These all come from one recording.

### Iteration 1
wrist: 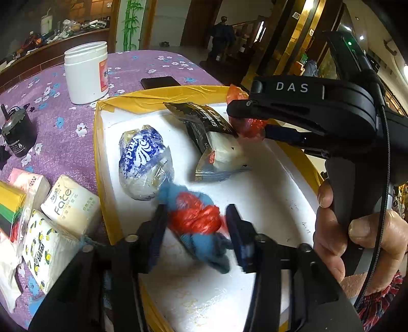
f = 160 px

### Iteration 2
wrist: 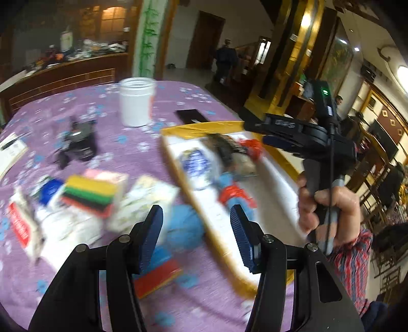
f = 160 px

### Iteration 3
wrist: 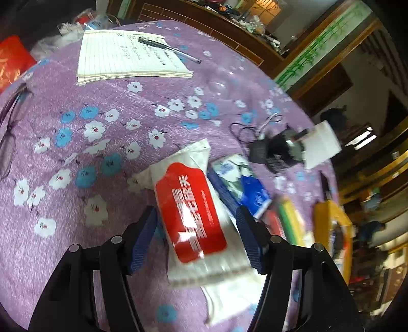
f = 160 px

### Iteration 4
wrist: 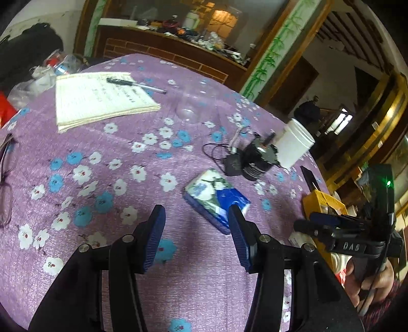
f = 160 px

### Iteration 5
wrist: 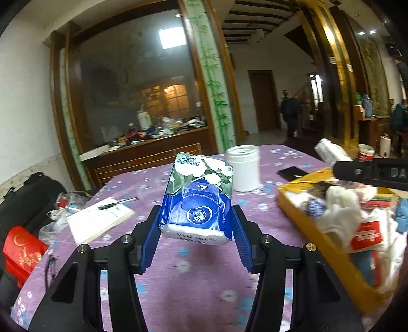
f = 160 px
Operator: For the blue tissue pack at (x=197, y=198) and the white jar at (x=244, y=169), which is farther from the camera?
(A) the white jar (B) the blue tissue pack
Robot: A
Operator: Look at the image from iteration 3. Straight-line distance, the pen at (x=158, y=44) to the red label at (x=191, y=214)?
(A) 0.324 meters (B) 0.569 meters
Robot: A
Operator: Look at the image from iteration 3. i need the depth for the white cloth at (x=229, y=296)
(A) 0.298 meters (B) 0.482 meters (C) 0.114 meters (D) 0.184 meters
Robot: C
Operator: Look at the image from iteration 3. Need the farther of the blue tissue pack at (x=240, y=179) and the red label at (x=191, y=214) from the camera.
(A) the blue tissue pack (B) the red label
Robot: A
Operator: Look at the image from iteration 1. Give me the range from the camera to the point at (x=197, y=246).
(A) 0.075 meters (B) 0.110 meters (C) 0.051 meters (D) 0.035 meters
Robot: B
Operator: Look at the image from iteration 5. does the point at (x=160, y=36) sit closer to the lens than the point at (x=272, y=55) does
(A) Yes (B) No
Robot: A
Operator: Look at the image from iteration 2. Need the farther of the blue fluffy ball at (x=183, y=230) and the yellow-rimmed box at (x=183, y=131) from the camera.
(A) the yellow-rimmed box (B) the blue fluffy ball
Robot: A
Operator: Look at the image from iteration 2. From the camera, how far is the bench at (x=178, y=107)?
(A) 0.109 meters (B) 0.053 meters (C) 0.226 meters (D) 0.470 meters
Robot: D
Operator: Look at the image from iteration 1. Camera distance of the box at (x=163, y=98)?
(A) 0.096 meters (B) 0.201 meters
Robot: B
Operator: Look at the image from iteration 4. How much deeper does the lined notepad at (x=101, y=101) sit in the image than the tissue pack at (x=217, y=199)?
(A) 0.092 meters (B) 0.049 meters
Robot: B
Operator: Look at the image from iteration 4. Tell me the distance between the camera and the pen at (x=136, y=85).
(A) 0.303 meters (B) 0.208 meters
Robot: A
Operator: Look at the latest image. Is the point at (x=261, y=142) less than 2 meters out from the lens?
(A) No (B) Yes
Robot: A
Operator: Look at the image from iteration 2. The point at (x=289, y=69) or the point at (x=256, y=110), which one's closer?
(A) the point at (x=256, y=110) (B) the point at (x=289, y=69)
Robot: B
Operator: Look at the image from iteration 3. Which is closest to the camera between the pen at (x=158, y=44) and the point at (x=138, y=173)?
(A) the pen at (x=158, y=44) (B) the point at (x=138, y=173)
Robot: B
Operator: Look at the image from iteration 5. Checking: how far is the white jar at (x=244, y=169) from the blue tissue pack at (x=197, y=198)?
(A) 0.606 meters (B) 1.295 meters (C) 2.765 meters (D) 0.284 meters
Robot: D
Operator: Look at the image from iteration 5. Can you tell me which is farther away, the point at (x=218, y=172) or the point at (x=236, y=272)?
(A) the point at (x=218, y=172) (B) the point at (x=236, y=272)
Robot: B
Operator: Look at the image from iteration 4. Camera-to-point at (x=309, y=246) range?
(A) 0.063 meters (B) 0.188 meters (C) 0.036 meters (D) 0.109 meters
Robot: A
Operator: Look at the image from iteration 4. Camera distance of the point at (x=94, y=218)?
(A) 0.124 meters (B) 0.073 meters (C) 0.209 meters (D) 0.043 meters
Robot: A
